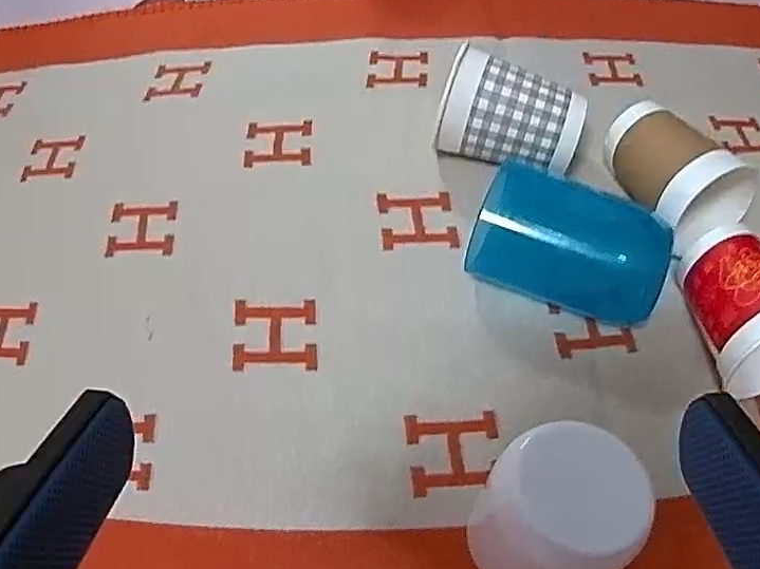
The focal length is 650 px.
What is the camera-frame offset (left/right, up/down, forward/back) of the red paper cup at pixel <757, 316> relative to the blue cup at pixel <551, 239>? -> 9.8cm to the right, then 3.7cm down, then 4.1cm back
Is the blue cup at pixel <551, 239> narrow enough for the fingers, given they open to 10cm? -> Yep
